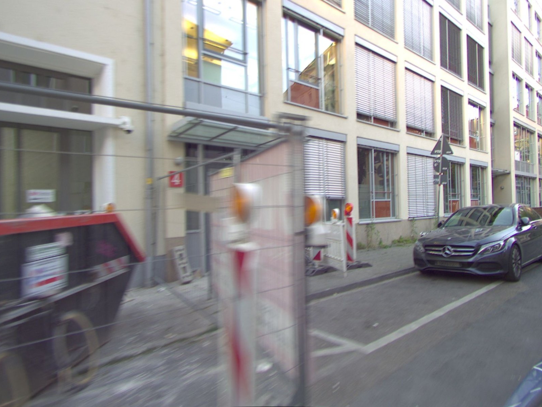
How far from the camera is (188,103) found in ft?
5.52

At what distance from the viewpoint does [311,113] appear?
2.32m

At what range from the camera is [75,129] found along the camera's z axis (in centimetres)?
615

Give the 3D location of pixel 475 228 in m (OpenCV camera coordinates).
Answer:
(3.98, 0.47, 6.49)

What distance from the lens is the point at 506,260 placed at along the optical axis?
5.88 m

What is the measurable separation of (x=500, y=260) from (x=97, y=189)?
7343 mm

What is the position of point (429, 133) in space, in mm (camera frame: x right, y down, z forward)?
(6866, -2927, 14503)

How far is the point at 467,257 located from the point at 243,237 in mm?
4581

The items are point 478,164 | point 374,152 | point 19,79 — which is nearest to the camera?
point 19,79

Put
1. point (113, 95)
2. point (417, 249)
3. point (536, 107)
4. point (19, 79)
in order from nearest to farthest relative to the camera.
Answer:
1. point (19, 79)
2. point (113, 95)
3. point (417, 249)
4. point (536, 107)

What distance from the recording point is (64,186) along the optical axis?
19.6ft

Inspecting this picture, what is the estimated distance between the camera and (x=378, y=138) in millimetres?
11301

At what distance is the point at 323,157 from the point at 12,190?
282 inches

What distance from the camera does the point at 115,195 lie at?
6.10 meters

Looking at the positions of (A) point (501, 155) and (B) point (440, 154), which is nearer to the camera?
(B) point (440, 154)

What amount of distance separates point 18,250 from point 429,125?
47.8ft

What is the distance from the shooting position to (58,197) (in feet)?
19.5

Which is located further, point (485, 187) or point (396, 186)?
point (485, 187)

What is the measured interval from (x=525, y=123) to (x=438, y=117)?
45.5 ft

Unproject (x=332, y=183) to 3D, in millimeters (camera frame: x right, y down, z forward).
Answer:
(1809, -549, 9892)

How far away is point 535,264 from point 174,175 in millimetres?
7998

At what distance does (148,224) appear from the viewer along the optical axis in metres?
6.35

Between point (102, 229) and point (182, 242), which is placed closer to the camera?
point (102, 229)
